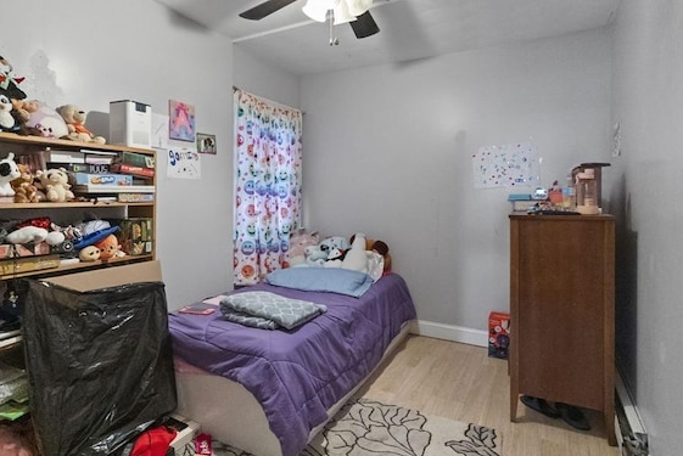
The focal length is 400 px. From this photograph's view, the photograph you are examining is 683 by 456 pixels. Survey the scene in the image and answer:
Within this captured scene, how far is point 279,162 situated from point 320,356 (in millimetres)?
2184

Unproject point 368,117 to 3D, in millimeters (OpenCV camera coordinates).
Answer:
(247, -1037, 3757)

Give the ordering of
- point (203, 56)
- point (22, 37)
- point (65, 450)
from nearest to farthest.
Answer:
point (65, 450) → point (22, 37) → point (203, 56)

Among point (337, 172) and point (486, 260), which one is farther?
point (337, 172)

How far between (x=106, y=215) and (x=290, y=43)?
193 cm

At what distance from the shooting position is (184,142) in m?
2.79

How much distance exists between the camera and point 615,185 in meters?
2.65

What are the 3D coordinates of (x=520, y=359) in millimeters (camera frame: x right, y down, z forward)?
(974, 718, 2169)

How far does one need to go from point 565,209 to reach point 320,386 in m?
1.62

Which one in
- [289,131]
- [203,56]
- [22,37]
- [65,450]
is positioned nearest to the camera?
[65,450]

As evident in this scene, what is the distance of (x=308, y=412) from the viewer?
6.02 ft

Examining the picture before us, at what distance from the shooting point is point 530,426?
2156 millimetres

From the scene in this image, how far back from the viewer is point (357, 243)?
11.4 feet

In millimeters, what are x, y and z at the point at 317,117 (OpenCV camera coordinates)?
(-249, -1112, 4019)

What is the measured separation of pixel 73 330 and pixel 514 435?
220 cm

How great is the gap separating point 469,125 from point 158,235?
255cm

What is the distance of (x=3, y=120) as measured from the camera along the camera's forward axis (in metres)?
1.66

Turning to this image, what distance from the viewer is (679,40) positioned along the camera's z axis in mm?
1465

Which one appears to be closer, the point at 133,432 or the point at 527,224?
the point at 133,432

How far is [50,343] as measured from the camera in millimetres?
1617

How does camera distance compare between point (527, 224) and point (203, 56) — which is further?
point (203, 56)

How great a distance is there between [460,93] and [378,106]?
742 millimetres

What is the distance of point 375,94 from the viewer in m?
3.72
